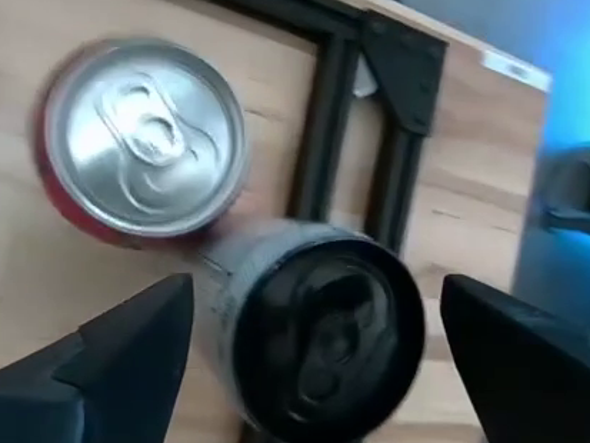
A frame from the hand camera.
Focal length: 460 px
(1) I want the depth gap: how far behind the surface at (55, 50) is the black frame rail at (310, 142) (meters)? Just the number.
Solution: 0.049
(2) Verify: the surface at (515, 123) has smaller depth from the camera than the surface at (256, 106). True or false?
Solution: False.
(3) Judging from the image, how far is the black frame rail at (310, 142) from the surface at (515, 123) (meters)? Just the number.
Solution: 0.173
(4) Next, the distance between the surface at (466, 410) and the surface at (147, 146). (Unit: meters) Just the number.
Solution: 0.320
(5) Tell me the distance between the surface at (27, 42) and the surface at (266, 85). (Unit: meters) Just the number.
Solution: 0.124
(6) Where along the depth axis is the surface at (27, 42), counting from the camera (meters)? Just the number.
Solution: 0.215
